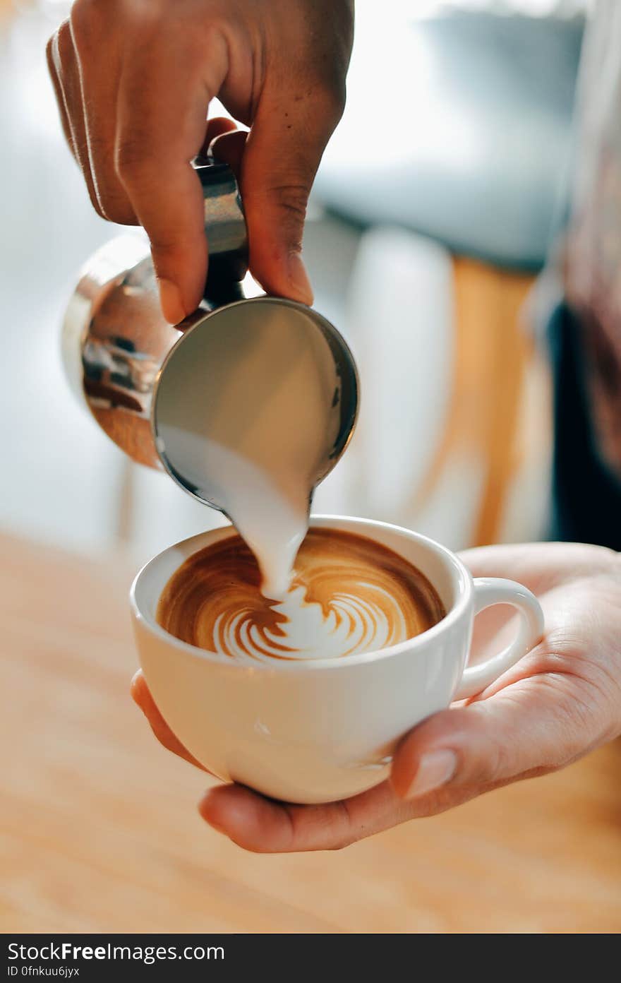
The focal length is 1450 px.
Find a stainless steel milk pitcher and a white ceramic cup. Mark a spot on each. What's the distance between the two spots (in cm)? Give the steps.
Stainless steel milk pitcher: pixel (148, 344), depth: about 49.9 cm
White ceramic cup: pixel (322, 696), depth: about 40.7 cm
Offset across the image: about 12.3 cm
Depth offset = 49.9 - 40.7 = 9.2 cm
Total distance = sqrt(offset across the image^2 + depth offset^2) = sqrt(12.3^2 + 9.2^2) = 15.4 cm
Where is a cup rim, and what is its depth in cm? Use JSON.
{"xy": [315, 664], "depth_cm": 40.5}
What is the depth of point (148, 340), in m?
0.499
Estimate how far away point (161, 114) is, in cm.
44.9
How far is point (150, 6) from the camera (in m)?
0.456
